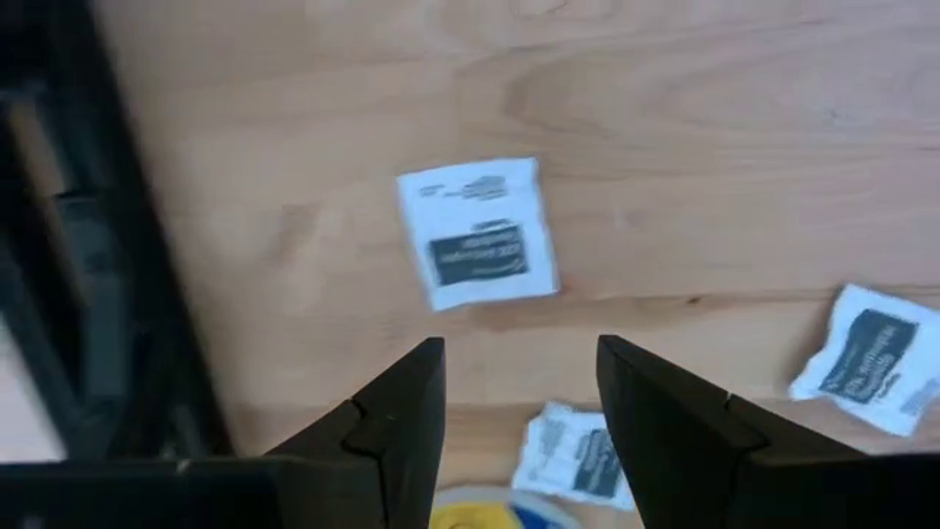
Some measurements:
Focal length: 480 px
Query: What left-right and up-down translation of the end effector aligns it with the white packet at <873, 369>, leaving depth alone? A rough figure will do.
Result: 14cm to the right, 4cm down.
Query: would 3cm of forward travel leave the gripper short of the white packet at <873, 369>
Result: Yes.
